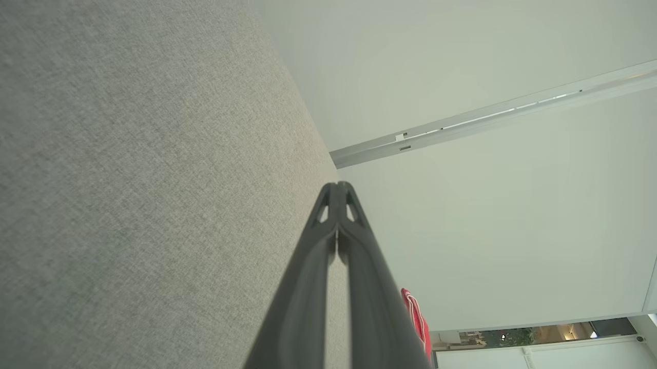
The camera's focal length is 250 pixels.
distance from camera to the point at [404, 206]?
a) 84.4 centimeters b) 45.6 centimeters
a
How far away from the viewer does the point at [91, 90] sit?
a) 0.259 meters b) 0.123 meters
b
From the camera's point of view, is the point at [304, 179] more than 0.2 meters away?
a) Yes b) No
a
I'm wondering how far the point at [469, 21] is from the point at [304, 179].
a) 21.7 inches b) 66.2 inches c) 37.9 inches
a
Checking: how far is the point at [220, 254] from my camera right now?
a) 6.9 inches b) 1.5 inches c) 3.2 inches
a
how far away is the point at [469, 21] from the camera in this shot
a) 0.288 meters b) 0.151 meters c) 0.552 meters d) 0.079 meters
c
